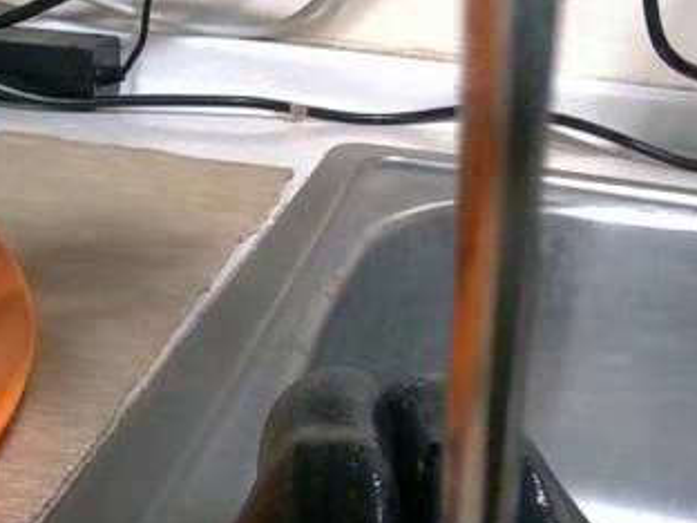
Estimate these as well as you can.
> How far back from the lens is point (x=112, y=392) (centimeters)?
21.8 cm
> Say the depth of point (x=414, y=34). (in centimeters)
52.6 cm
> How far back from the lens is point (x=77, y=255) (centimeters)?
30.1 cm
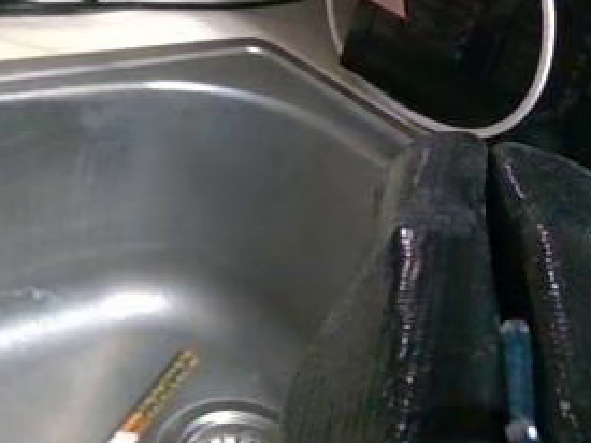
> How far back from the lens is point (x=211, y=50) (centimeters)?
66.0 cm
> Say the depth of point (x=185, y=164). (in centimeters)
63.3 cm
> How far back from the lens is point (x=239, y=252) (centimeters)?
67.3 cm
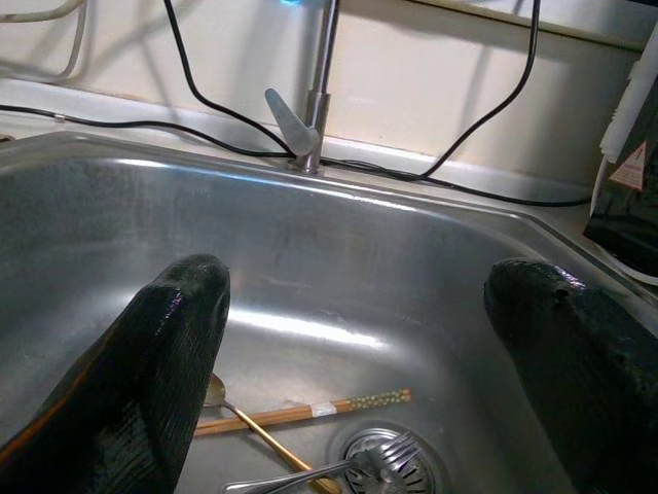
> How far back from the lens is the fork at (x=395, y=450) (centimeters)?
39.0 cm
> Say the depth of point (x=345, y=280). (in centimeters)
48.8 cm
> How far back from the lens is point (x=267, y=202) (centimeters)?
45.9 cm
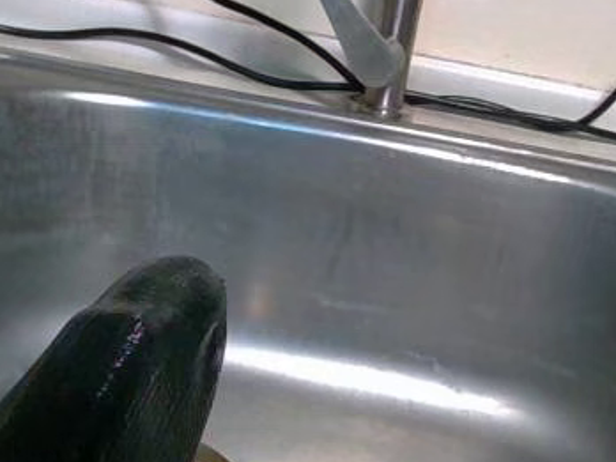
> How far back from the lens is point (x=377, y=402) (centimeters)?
49.1 cm
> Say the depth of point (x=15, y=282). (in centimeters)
46.0 cm
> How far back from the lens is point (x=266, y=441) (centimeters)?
45.5 cm
